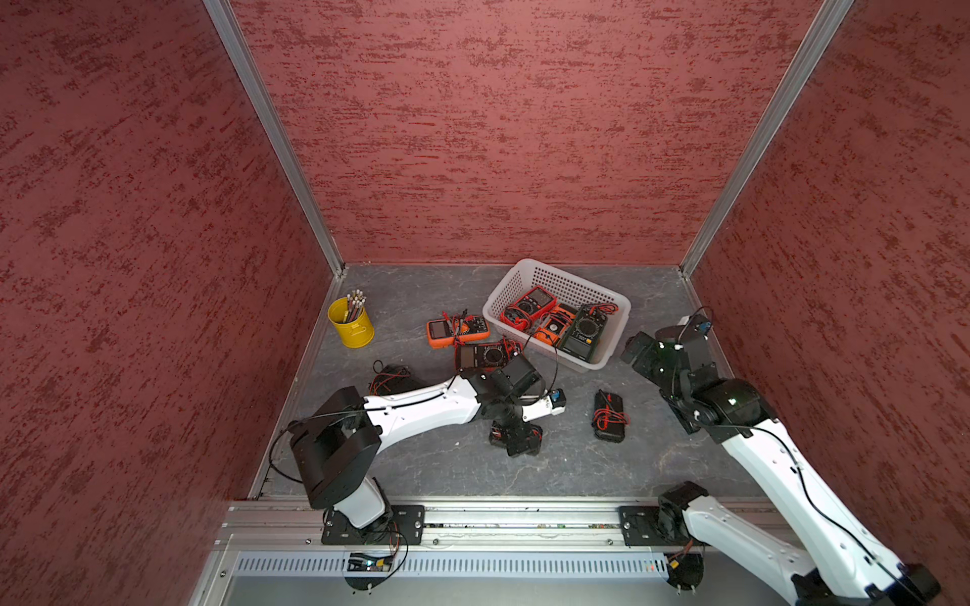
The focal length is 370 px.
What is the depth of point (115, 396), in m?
0.540
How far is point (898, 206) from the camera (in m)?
0.613
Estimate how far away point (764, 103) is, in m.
0.867
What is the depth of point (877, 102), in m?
0.653
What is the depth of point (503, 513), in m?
0.778
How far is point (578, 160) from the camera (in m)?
0.973
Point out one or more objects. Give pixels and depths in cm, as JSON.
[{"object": "pens in cup", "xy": [356, 299], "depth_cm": 91.2}]
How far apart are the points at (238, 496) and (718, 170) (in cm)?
143.0
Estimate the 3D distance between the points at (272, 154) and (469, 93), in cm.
51.7
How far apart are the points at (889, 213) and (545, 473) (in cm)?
80.6
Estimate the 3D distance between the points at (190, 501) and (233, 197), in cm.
59.7
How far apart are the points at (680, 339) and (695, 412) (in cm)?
10.2
